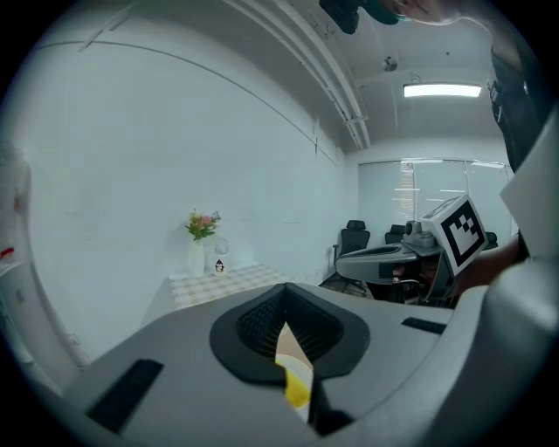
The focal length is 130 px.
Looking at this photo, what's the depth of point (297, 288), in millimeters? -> 94 millimeters.
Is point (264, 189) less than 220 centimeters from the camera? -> Yep.
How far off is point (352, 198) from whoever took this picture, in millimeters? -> 2117 millimeters.
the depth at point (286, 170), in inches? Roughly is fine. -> 46 inches.
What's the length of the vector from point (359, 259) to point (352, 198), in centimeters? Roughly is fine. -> 233 centimeters.
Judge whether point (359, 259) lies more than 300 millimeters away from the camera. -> Nope.
